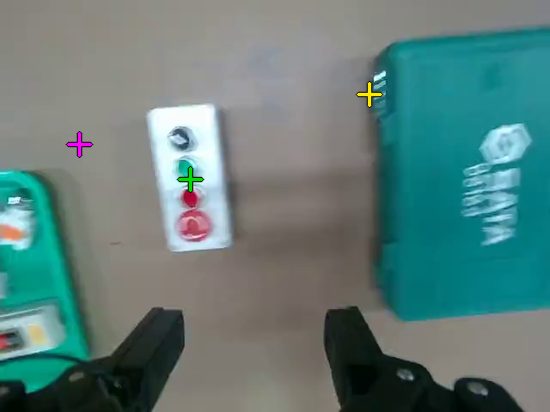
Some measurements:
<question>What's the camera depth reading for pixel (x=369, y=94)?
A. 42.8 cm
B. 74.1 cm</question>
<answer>A</answer>
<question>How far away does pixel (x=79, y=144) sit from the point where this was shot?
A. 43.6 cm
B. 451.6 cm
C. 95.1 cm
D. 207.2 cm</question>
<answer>A</answer>
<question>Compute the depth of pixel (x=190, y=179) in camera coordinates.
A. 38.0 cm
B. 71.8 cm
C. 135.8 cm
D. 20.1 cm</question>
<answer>A</answer>
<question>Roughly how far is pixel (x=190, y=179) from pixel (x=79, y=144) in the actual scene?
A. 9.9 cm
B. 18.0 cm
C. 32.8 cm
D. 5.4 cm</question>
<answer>B</answer>
